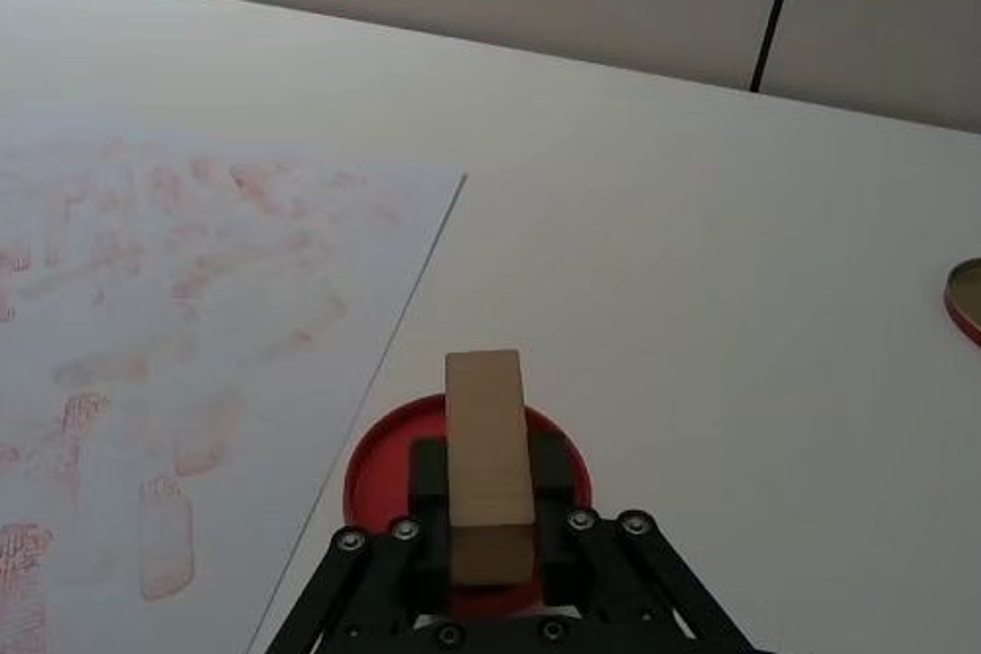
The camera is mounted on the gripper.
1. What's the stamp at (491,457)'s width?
1.7 cm wide.
